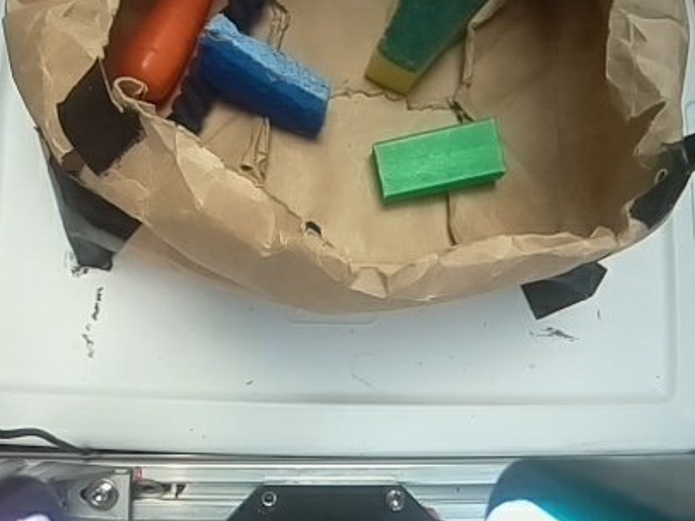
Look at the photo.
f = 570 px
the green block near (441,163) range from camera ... 28.8cm
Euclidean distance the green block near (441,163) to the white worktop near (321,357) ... 11.1cm
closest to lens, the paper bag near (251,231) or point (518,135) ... the paper bag near (251,231)
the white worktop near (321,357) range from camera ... 27.9cm
